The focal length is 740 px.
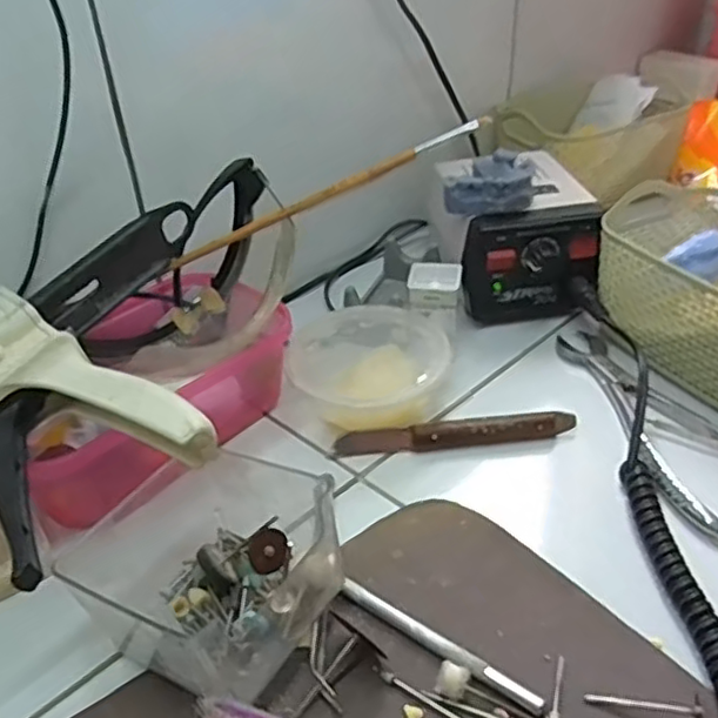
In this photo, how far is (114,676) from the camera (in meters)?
0.33

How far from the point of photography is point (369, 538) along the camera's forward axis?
389 millimetres

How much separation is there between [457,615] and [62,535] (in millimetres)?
224

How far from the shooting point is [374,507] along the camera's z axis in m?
0.41

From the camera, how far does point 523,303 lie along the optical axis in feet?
1.81

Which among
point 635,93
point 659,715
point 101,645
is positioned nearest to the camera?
point 659,715

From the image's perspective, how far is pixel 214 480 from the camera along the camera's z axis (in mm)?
381

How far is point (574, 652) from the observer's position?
0.33 meters

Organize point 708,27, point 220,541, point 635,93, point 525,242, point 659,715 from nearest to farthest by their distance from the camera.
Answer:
point 659,715
point 220,541
point 525,242
point 635,93
point 708,27

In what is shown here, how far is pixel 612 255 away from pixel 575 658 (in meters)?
0.27

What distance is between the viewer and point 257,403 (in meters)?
0.49

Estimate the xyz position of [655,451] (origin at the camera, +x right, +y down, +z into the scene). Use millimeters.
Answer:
(171, 54, 425)

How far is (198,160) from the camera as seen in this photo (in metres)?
0.62

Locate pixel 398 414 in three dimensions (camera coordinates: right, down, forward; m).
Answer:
(0.025, 0.035, 0.454)

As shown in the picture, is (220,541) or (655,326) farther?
(655,326)

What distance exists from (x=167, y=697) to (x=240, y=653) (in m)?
0.04

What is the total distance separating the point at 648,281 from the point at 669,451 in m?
0.11

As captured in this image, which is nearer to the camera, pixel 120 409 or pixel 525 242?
pixel 120 409

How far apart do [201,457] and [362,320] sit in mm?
192

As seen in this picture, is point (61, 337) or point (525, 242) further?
point (525, 242)

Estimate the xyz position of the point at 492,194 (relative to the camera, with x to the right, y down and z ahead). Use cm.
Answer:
(9.1, -11.2, 51.5)

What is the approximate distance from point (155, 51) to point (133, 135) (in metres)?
0.07

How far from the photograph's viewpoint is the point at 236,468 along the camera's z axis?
364 mm
